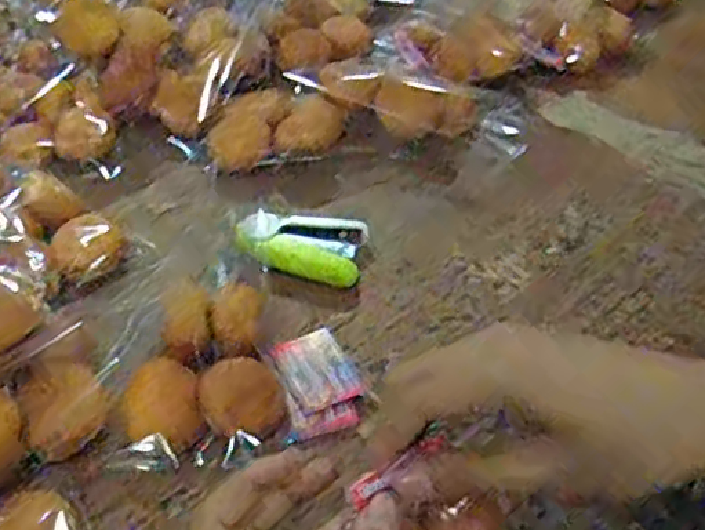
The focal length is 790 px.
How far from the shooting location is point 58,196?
538 millimetres

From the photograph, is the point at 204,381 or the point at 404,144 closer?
the point at 204,381

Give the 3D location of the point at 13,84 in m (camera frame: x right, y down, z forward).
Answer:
(-0.291, -0.154, 0.652)

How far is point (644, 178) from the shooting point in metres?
0.59

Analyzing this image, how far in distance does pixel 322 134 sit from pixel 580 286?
22.4 centimetres

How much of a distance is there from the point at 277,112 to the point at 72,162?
16.5cm

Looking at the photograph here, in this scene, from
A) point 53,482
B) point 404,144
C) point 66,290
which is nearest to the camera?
point 53,482

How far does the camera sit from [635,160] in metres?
0.61

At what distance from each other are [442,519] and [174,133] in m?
0.42

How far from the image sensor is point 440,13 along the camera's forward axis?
733 mm

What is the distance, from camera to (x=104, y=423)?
0.42 m

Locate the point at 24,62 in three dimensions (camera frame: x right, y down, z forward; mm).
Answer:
(-292, -180, 676)

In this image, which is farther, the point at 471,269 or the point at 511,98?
the point at 511,98

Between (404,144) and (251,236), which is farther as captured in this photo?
(404,144)

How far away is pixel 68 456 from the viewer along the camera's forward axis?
15.83 inches

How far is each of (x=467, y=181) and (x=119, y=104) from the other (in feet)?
0.92

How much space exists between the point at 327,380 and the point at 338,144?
222mm

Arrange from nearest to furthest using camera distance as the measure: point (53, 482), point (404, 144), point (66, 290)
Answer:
point (53, 482) < point (66, 290) < point (404, 144)

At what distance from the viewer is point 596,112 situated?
0.65m

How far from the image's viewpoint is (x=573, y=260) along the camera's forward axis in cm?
52.6

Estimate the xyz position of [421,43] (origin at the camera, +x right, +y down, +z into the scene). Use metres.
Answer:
(0.061, -0.195, 0.693)

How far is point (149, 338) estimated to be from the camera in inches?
17.46

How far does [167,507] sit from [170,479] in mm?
14
